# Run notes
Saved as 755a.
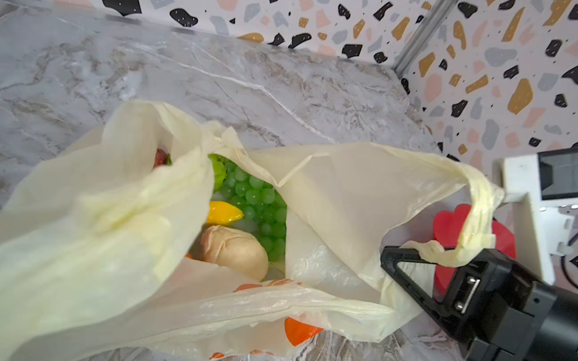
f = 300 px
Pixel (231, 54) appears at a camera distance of 586 mm.
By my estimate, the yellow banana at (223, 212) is 343 mm from the camera.
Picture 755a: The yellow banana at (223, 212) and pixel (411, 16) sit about 684 mm from each other.
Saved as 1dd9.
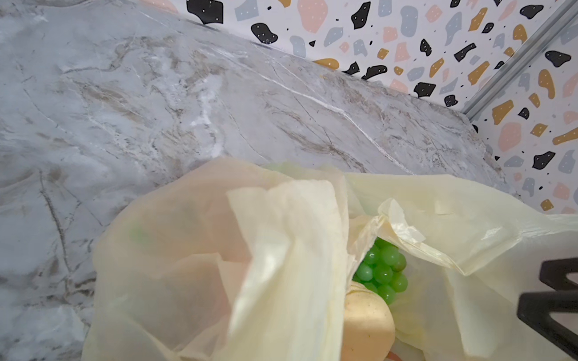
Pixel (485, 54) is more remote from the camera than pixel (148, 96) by 345 mm.
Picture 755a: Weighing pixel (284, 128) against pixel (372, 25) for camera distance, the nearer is pixel (284, 128).
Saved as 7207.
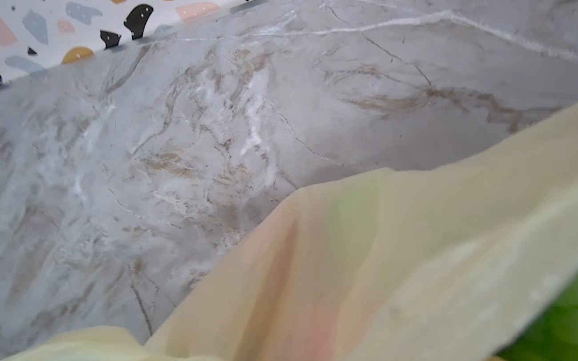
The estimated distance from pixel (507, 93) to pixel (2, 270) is 509 mm.
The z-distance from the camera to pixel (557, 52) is 292 mm.
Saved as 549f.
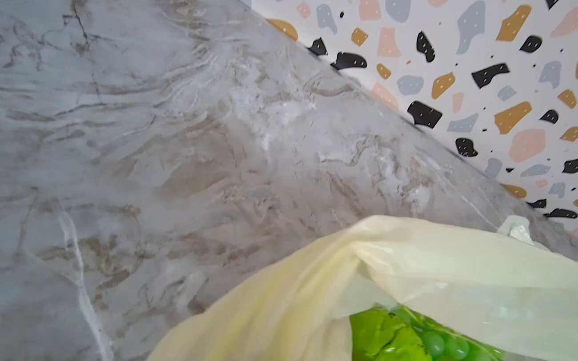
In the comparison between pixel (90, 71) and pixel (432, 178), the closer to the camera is pixel (90, 71).
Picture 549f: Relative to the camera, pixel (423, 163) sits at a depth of 428 mm.
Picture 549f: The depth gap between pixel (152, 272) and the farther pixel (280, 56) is 191 mm.
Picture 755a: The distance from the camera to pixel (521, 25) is 630 mm.
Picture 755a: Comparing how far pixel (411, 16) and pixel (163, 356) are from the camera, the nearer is pixel (163, 356).
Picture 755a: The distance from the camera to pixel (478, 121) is 699 mm.
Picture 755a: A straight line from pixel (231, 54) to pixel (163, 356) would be 483 mm long.
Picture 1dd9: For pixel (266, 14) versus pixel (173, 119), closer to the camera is pixel (173, 119).
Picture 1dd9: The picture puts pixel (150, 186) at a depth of 276 mm.
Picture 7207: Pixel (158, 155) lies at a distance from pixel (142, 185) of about 35 mm.
